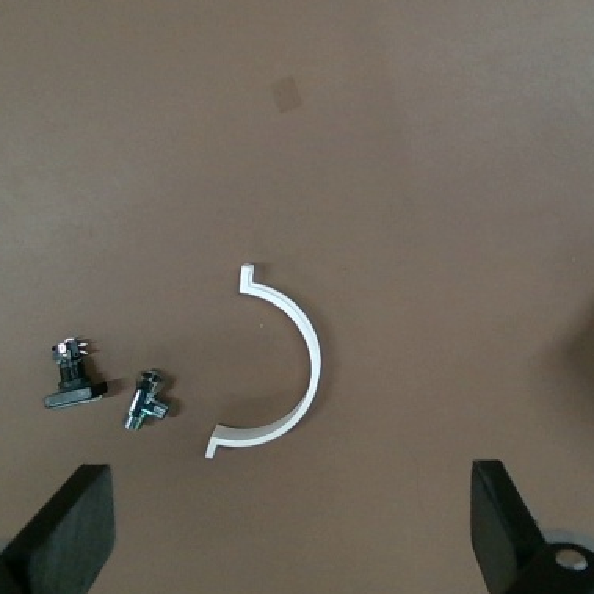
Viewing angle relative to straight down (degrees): 12
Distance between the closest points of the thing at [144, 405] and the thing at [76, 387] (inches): 1.1
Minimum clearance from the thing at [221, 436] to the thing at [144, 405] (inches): 1.9
